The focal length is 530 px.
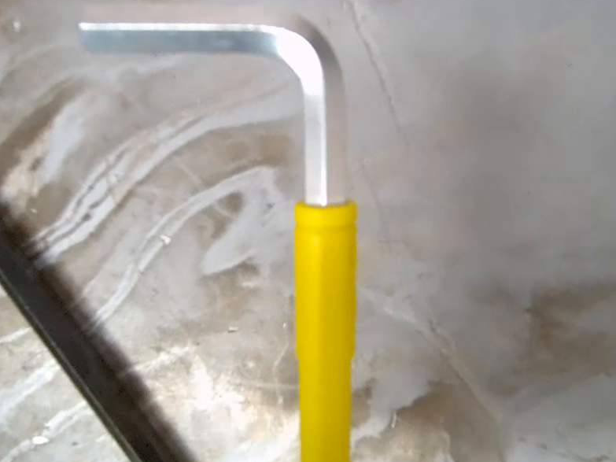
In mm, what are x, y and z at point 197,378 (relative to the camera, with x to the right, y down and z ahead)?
(-29, 37, 143)

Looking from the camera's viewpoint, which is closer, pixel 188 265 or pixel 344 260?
pixel 344 260

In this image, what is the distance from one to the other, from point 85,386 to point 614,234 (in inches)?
5.43

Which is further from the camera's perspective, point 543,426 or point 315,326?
point 543,426

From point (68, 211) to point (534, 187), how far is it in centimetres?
11.9

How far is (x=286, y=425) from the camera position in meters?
0.14

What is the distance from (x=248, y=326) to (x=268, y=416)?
0.02 meters

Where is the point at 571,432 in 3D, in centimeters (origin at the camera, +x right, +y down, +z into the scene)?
(6.8, 4.9, 13.4)

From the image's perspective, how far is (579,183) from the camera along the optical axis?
12.6 cm

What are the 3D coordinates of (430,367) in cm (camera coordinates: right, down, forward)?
(3.2, 3.3, 13.6)

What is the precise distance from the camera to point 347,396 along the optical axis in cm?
8.0

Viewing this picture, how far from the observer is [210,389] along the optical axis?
143 millimetres

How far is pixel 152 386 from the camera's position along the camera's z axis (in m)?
0.14

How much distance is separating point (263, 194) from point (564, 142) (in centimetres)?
7.5

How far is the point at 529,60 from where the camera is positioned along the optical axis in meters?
0.12

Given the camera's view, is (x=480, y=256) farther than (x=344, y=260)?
Yes

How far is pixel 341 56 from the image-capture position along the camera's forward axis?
12.9cm

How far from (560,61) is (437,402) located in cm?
8.4

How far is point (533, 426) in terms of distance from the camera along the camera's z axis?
0.14 metres

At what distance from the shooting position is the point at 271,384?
141 mm

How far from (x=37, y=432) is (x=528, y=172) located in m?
0.15
